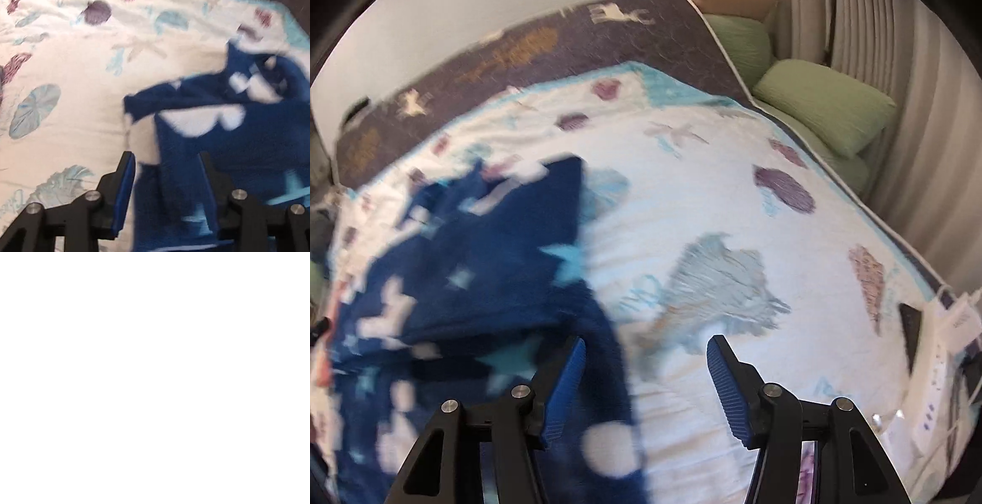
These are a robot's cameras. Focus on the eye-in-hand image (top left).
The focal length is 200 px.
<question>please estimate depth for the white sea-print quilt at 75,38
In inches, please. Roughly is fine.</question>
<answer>16 inches</answer>
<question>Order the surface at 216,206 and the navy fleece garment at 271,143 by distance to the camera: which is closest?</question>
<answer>the surface at 216,206</answer>
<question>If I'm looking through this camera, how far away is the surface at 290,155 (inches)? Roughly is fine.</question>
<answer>6 inches</answer>
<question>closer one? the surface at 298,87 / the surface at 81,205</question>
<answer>the surface at 81,205</answer>
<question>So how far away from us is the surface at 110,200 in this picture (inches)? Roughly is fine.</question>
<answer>3 inches</answer>
